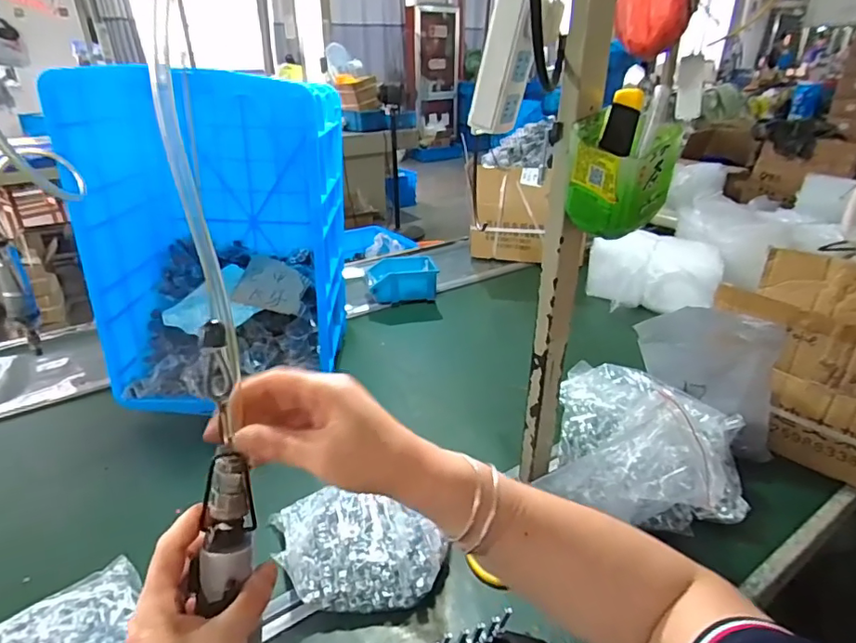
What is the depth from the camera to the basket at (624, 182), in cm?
51.9
